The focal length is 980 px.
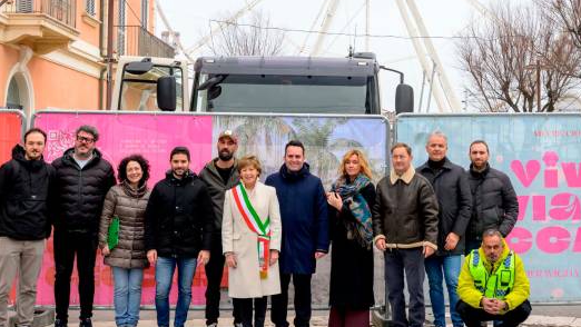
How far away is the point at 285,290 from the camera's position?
894 cm

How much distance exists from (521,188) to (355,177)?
213cm

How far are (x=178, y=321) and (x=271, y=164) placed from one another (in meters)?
1.91

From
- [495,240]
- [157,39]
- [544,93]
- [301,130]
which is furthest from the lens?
[544,93]

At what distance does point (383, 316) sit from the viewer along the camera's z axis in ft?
32.7

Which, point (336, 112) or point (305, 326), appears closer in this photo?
point (305, 326)

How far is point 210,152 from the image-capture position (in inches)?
391

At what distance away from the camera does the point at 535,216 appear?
1000 cm

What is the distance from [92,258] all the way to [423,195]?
311cm

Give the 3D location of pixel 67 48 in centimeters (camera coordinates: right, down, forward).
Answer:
(-575, -297, 2533)

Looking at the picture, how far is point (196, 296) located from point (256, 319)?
1385 mm

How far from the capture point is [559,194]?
10002 millimetres

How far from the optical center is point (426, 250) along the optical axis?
868cm

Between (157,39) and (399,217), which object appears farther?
(157,39)

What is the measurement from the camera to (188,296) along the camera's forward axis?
9.13 m

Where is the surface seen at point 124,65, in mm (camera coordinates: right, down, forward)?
(-2621, -1553, 15470)

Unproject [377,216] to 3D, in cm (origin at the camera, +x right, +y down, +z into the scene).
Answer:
(79, 48, 886)

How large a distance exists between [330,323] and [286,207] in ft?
3.85

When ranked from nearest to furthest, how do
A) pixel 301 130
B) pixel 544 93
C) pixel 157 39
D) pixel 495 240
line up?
pixel 495 240, pixel 301 130, pixel 157 39, pixel 544 93

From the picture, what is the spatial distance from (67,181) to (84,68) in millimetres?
18552

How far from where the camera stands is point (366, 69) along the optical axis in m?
11.8

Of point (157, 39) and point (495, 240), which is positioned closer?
point (495, 240)

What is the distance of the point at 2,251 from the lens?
8.93 m
